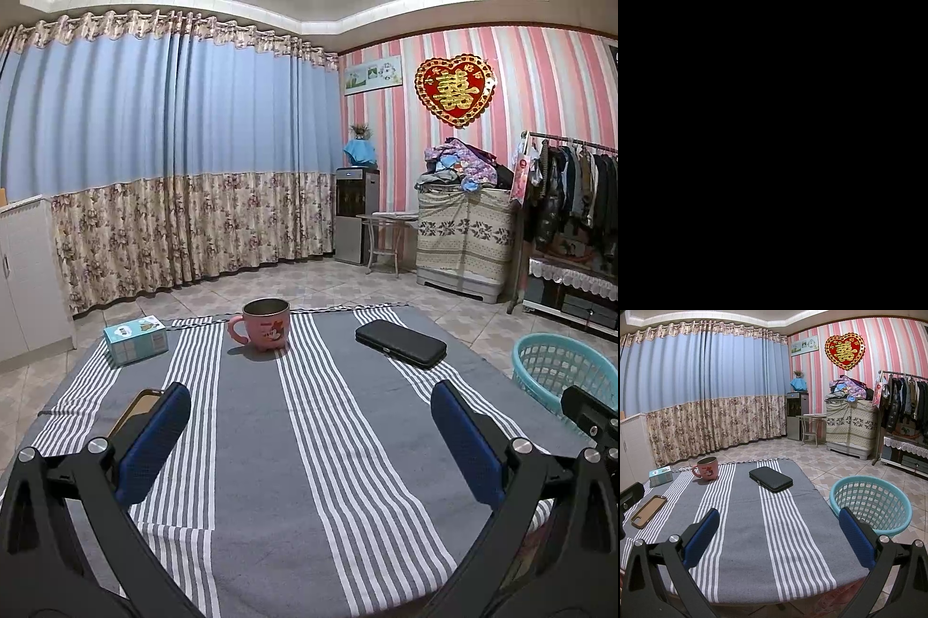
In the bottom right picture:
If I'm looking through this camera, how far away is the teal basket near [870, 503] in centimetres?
Approx. 41.8cm.
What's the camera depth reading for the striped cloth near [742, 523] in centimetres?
Approx. 30.2cm.
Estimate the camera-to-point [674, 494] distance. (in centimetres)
Approx. 40.5cm.
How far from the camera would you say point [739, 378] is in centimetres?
Approx. 235.6cm.
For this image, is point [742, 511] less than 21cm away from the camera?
No.
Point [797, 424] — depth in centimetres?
Approx. 290.4cm.
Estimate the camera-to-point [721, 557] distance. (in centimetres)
Approx. 20.9cm.
